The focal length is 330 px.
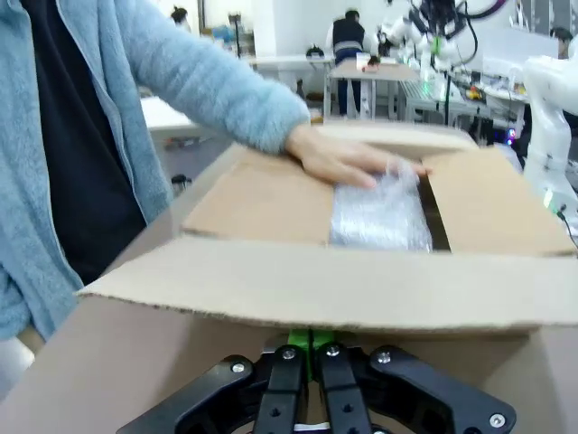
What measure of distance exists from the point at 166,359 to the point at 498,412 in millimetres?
282

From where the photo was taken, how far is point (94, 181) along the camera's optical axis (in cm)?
42.0

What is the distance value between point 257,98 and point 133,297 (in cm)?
31.9

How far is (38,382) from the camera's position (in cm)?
23.3

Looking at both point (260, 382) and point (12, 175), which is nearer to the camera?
point (260, 382)

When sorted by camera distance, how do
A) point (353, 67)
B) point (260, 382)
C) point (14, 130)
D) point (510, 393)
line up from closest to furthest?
point (260, 382)
point (510, 393)
point (14, 130)
point (353, 67)

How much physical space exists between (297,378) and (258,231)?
0.578ft

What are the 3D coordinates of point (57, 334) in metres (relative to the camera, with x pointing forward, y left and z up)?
(0.287, 0.258, -0.127)

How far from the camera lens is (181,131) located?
105.6 centimetres

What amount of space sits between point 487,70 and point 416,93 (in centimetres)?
59.4

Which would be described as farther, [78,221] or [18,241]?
[78,221]

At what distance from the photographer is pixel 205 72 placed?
41.2 centimetres

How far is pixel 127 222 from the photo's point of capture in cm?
48.4

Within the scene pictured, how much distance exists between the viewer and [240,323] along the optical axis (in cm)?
31.0

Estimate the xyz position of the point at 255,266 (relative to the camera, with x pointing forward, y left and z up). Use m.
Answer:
(0.202, 0.020, -0.028)

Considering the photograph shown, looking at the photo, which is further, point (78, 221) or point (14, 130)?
point (78, 221)

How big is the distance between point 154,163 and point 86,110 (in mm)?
149

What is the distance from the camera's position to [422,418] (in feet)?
0.263

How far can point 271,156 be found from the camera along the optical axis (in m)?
0.410

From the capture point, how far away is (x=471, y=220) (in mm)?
261

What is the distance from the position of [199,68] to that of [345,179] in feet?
0.846

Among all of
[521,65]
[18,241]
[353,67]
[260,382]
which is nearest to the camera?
[260,382]

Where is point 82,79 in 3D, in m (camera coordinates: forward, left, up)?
(0.371, 0.292, 0.203)
